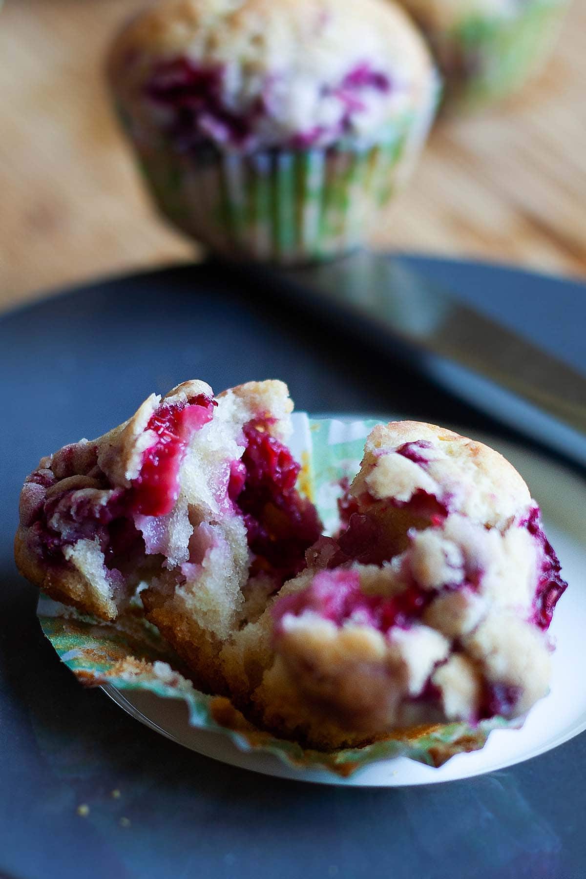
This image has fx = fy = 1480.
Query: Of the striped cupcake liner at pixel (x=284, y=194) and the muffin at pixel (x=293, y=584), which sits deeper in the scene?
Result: The striped cupcake liner
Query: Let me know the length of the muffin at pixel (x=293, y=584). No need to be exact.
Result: ~0.09 meters
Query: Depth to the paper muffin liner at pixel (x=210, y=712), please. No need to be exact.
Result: ~0.24 meters
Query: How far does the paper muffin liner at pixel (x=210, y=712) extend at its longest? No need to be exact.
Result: ~0.08 meters
